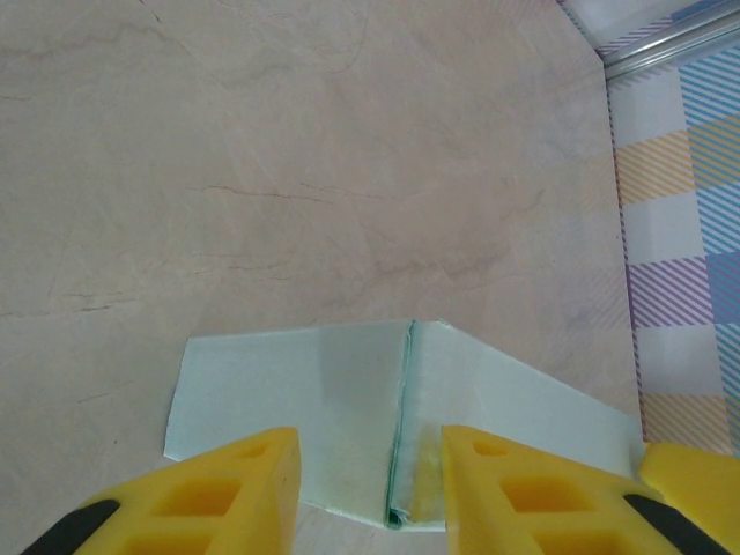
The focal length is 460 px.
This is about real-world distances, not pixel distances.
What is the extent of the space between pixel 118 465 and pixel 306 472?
2.96 inches

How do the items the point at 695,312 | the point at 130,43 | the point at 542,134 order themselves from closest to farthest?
the point at 130,43, the point at 542,134, the point at 695,312

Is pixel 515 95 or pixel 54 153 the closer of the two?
pixel 54 153

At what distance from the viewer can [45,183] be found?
13.7 cm

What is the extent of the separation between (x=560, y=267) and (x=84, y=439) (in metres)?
0.393

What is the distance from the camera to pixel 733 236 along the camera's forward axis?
56.1 cm

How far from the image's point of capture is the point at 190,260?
0.547ft

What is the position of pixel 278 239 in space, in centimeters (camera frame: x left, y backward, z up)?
(3.7, -19.6, 1.7)

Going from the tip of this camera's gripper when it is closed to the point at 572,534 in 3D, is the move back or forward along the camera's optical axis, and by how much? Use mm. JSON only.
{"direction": "back", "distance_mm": 35}

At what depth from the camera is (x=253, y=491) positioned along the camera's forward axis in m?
0.065

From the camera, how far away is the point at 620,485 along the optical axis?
65 mm

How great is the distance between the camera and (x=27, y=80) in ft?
0.448

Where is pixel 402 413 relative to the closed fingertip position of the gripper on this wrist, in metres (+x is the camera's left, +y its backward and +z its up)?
(-0.007, -0.001, 0.007)

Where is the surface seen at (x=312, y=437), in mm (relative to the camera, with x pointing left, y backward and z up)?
(12, -107, -37)

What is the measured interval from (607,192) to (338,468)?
57.6cm

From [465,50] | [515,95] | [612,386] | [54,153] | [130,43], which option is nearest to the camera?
[54,153]

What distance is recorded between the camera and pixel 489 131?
0.351 m

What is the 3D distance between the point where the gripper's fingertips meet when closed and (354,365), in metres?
0.020

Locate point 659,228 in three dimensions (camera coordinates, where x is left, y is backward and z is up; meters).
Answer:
(-0.407, -0.618, 0.070)

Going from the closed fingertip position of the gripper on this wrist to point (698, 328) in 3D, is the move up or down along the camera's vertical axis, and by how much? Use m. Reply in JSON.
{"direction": "down", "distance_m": 0.029}

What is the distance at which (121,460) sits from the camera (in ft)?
0.467

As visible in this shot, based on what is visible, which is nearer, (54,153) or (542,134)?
(54,153)

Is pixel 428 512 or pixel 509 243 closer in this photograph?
pixel 428 512

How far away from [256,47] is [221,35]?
0.055 feet

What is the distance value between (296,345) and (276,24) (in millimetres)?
163

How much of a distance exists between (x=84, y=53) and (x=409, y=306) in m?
0.182

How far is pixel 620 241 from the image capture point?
57.3 cm
